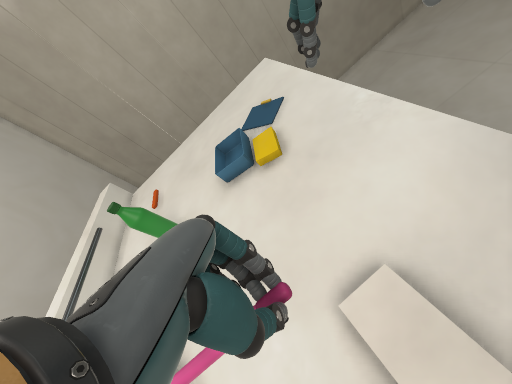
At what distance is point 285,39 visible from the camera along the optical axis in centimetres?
166.0

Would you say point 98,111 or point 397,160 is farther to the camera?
point 98,111

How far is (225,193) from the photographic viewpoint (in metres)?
0.650

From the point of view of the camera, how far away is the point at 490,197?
265 millimetres

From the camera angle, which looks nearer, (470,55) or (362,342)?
(362,342)

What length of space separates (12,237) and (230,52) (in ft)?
5.864

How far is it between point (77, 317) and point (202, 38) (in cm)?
188.0

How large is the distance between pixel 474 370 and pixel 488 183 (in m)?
0.226

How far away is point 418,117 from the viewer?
0.380 meters

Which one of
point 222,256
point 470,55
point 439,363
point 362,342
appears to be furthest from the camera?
point 470,55

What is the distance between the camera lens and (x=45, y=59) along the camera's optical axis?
1.317 m

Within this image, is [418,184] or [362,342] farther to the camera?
[418,184]

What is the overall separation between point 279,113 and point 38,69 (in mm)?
1733

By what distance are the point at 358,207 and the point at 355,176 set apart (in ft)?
0.225

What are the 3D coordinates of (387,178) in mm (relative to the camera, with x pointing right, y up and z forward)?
(234, 24, 359)

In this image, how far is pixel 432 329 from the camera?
0.708 ft

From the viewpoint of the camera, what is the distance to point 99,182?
1710 millimetres

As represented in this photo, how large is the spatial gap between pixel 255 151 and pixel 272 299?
19.33 inches

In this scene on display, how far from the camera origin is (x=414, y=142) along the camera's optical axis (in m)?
0.362

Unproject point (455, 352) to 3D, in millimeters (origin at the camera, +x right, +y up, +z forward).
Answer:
(197, -158, 199)

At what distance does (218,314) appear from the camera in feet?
0.287

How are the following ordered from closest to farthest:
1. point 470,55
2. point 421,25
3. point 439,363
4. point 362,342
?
point 439,363, point 362,342, point 470,55, point 421,25

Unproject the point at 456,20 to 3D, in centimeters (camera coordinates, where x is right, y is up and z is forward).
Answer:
(147.5, 126.2, 148.8)
